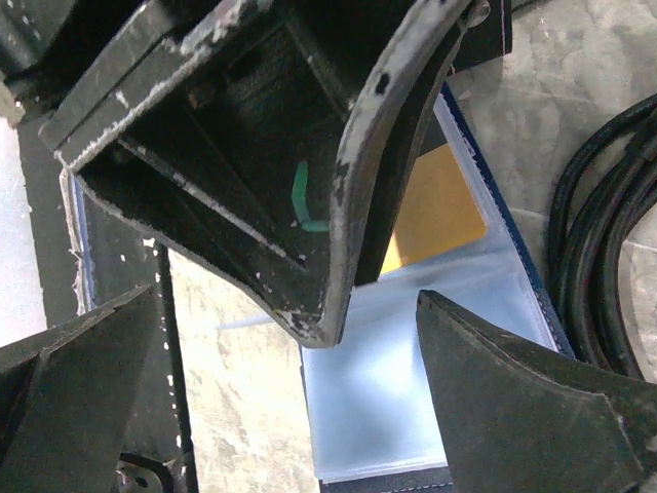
* **dist the surface at [615, 34] to the surface at [522, 276] (mm):** 84
* **range to the surface at [391, 419] (mm):** 162
* **which farther the surface at [387, 324] vs the surface at [197, 422]:** surface at [197, 422]
* **lens-to-surface at [23, 150] distance (mm):** 287
* **depth reading for the surface at [628, 271] (mm):** 154
* **the surface at [522, 276] observed depth (mm):** 163
* **sensor-to-surface at [615, 34] distance (mm):** 147
